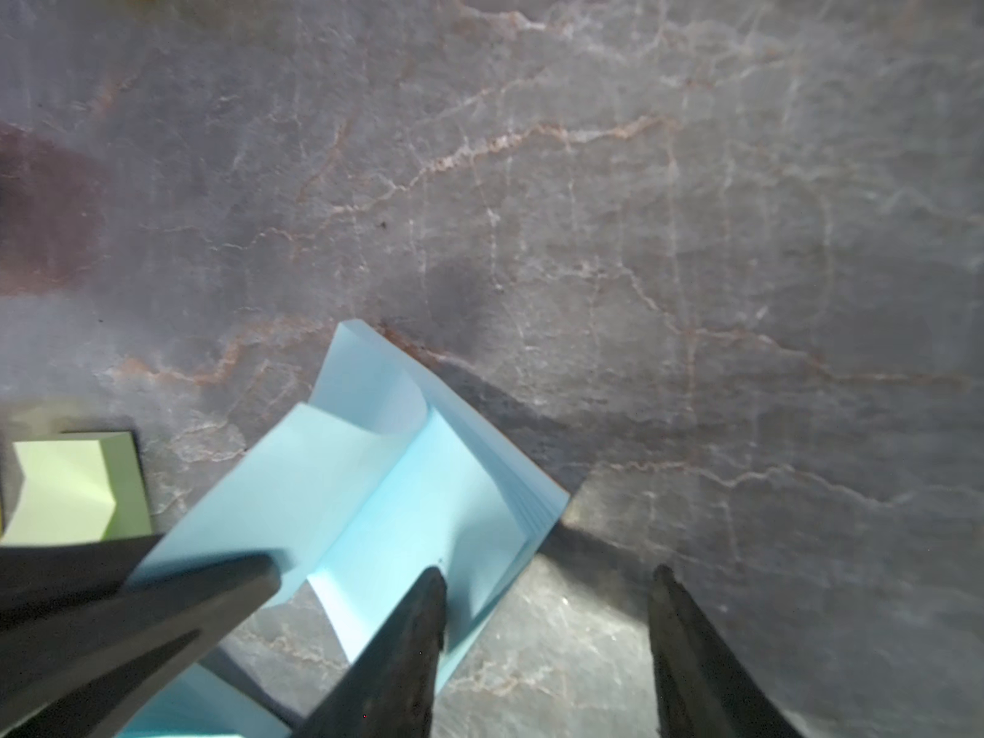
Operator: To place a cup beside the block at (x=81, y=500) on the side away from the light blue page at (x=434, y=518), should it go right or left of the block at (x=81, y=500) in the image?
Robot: Left.
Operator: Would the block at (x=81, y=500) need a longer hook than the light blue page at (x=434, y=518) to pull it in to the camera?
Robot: Yes.
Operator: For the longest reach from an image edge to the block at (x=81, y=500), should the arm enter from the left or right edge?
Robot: Right.
